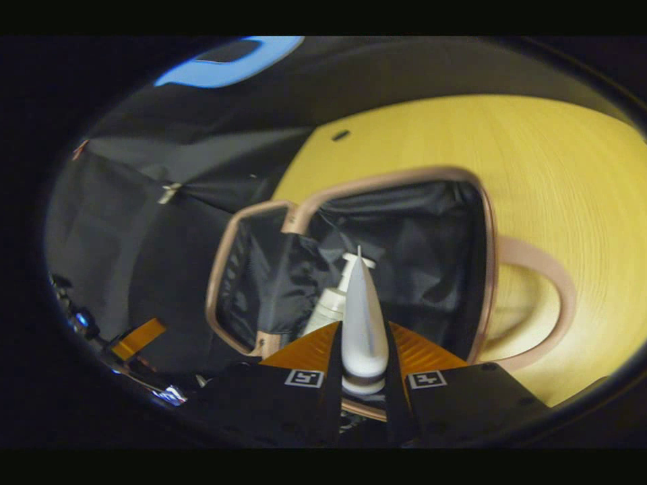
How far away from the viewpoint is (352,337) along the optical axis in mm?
93

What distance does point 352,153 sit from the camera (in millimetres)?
385

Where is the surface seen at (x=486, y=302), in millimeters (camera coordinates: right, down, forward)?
(106, 43, 96)

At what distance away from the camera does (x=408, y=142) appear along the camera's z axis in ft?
0.987

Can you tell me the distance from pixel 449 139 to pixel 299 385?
0.390 meters

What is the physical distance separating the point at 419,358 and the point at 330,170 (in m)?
0.406

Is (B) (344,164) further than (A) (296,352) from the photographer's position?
Yes

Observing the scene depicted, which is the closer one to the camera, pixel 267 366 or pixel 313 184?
pixel 267 366

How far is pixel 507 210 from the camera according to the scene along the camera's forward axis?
160mm

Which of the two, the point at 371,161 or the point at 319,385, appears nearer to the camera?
the point at 319,385

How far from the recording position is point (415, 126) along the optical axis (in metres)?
0.306

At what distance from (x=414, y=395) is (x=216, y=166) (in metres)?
0.696

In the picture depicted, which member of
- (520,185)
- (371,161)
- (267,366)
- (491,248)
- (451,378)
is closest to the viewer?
(451,378)

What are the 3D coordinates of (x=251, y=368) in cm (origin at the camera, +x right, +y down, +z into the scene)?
(-3.7, 6.3, 7.0)

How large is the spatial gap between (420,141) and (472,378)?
0.378m

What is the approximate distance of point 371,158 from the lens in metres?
0.342

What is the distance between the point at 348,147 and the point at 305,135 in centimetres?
21.7

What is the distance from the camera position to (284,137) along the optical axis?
515 millimetres

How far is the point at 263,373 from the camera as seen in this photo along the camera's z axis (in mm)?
67

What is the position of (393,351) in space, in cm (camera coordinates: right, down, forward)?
(3.6, 6.7, 9.1)

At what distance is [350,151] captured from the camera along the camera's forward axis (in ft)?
1.278

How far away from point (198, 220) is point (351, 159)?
561mm

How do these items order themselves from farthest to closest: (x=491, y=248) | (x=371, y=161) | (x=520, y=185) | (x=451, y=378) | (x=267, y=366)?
(x=371, y=161) → (x=520, y=185) → (x=491, y=248) → (x=267, y=366) → (x=451, y=378)
